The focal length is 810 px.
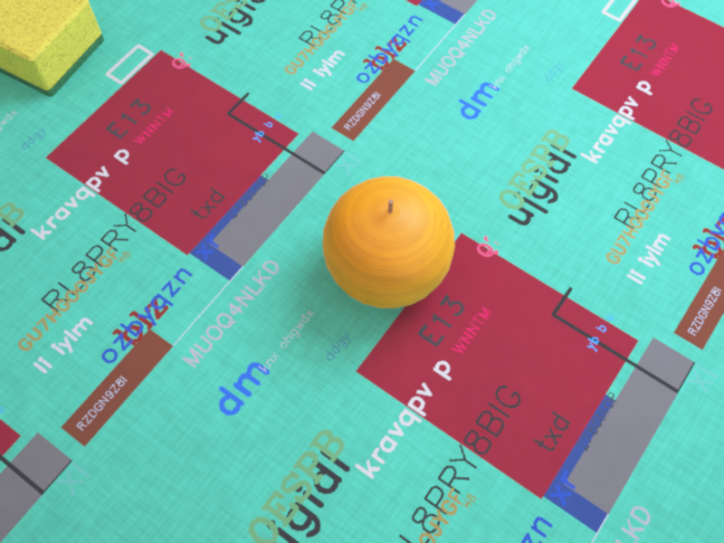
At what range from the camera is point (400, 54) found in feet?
1.847

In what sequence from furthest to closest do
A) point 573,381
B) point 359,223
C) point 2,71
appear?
point 2,71 > point 573,381 > point 359,223

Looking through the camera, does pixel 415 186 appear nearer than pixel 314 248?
Yes

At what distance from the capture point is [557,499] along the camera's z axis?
0.430 meters

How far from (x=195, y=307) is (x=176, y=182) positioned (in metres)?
0.089

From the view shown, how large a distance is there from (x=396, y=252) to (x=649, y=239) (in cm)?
17.5

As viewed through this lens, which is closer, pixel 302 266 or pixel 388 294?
pixel 388 294

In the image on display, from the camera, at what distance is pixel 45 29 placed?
52.2 centimetres

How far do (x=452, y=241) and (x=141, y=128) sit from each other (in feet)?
0.748

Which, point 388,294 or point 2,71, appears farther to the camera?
point 2,71

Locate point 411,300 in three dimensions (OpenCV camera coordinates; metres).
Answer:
(0.027, 0.016, 0.445)

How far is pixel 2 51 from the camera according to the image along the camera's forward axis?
0.523 m

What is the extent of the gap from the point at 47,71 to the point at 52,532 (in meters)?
0.290

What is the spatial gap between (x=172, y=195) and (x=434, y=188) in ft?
0.544

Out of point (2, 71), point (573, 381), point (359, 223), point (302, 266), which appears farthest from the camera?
point (2, 71)

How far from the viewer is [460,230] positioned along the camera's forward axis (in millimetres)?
501

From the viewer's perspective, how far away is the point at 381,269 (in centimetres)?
42.6

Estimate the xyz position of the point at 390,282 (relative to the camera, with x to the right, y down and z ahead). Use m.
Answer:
(0.015, 0.006, 0.430)

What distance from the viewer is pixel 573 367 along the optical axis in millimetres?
462

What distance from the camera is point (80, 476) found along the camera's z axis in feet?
1.427

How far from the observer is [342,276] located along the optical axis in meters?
0.440

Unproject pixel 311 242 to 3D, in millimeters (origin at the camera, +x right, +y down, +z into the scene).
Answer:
(-31, -17, 498)

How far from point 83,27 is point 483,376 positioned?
347 mm
